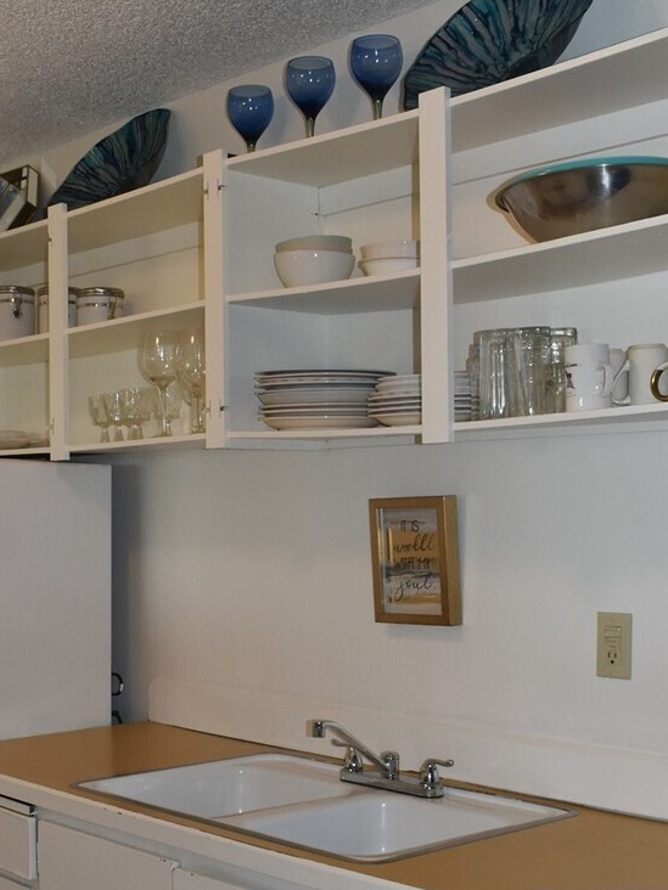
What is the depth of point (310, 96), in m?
2.570
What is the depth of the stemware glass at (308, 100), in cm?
261.9
